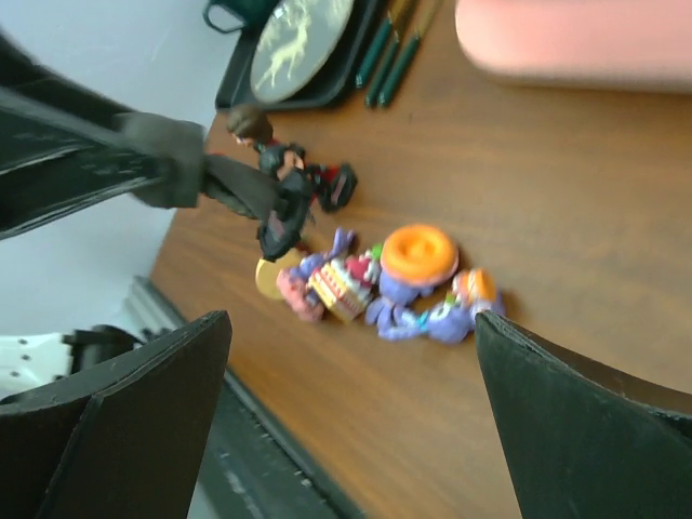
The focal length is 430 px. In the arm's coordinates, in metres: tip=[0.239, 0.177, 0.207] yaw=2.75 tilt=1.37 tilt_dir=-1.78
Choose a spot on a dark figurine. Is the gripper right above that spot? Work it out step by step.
Dark figurine: pixel (332, 183)
Spot straight below the gripper: (544, 381)
Offset right in the image ~ -0.182 m
Offset up in the image ~ 0.230 m
Image right, in the arm's axes = (cos(yaw), sin(yaw)) = (cos(2.75), sin(2.75)) = (-0.924, 0.382)
Image up, in the arm's axes = (-sin(yaw), cos(yaw)) = (-0.382, -0.924)
Move = offset right * image right + offset up * image up = -0.182 * (-0.924, 0.382) + 0.230 * (-0.382, -0.924) = (0.080, -0.282) m
New position = tip + move = (0.239, 0.177) + (0.080, -0.282) = (0.319, -0.105) m
Length of the move = sqrt(0.080**2 + (-0.282)**2) = 0.293 m
Lined up (within 0.02 m)? 0.293 >= 0.02, so no
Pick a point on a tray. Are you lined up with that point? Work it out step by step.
Tray: pixel (332, 81)
Spot straight below the gripper: (544, 381)
Offset right in the image ~ -0.178 m
Offset up in the image ~ 0.372 m
Image right, in the arm's axes = (cos(yaw), sin(yaw)) = (cos(2.75), sin(2.75)) = (-0.924, 0.382)
Image up, in the arm's axes = (-sin(yaw), cos(yaw)) = (-0.382, -0.924)
Move = offset right * image right + offset up * image up = -0.178 * (-0.924, 0.382) + 0.372 * (-0.382, -0.924) = (0.022, -0.412) m
New position = tip + move = (0.239, 0.177) + (0.022, -0.412) = (0.261, -0.235) m
Length of the move = sqrt(0.022**2 + (-0.412)**2) = 0.413 m
Lined up (within 0.02 m)? 0.413 >= 0.02, so no
